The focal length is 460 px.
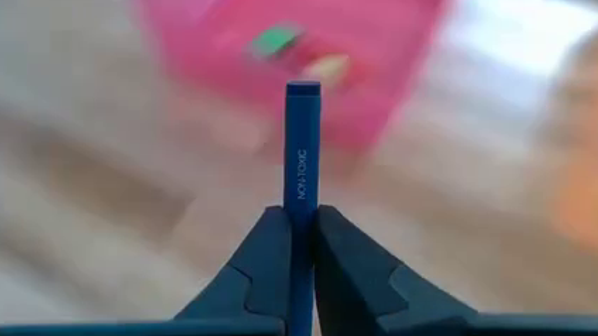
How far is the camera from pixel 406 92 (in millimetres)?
333

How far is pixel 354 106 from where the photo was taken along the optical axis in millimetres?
324

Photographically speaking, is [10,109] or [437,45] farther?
[437,45]

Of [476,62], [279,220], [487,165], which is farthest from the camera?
[476,62]

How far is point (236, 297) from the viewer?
0.065 meters

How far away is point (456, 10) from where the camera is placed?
377 mm

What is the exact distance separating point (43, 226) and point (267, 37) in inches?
8.14

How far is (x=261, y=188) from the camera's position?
290mm

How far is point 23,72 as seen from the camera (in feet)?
1.093

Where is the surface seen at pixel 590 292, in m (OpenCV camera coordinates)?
(0.158, 0.068, 0.265)

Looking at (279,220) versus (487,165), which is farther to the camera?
(487,165)

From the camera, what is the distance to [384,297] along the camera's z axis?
0.221ft

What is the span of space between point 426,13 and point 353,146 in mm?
143

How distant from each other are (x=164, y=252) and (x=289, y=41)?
0.599 ft

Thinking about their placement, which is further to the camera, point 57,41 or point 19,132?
point 57,41

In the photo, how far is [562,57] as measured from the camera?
354 mm

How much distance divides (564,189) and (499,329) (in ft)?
0.976

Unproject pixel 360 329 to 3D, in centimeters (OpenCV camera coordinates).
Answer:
(0.9, 2.4, 6.9)

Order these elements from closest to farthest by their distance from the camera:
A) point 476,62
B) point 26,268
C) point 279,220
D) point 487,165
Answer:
point 279,220, point 26,268, point 487,165, point 476,62

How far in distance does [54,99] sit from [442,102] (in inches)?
11.02

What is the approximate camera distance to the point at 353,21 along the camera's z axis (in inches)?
14.39

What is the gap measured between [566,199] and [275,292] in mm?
281

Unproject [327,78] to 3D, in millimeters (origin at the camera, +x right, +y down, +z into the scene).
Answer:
(20, -64, 330)
